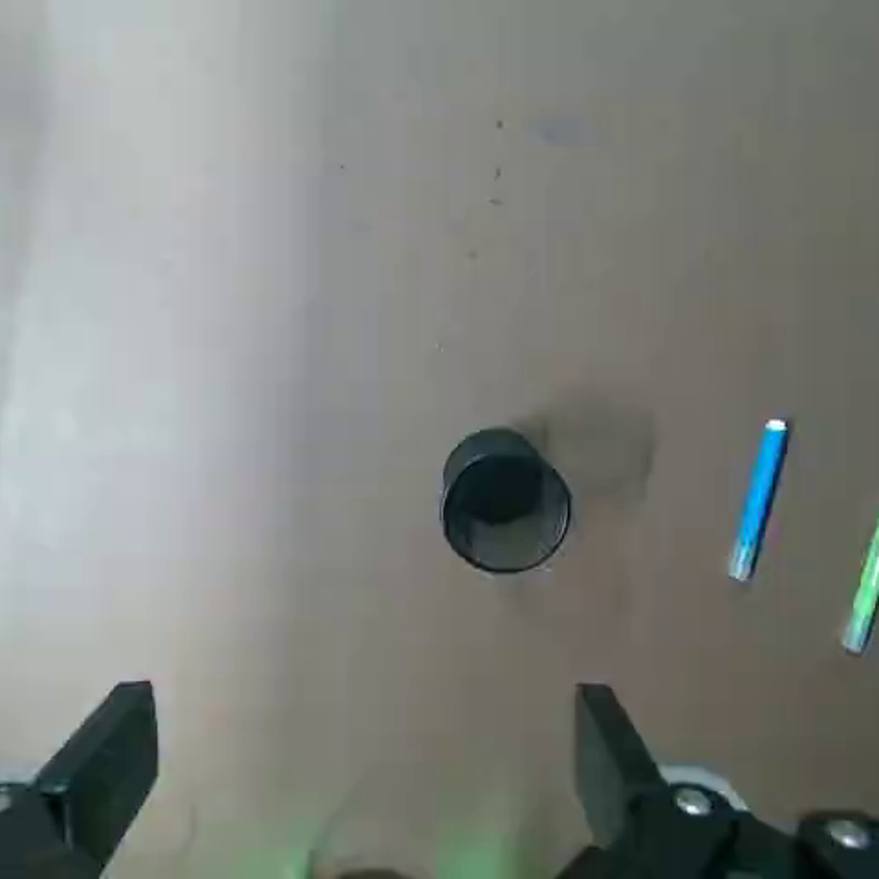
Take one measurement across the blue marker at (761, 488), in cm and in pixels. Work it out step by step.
Actual span ≈ 13.8 cm
Opposite edges: (737, 579), (780, 420)
Span in pixels = √((780 − 737)² + (579 − 420)²) = 165 px
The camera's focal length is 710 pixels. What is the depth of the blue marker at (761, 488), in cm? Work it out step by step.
Depth = focal length × actual span ÷ span in pixels = 710 × 13.8 ÷ 165 = 59.4 cm
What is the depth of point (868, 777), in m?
0.629
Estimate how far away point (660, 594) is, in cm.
60.3
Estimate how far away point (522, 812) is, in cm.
64.9
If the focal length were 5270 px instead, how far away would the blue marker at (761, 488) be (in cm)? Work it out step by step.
Depth = focal length × actual span ÷ span in pixels = 5270 × 13.8 ÷ 165 = 440.8 cm
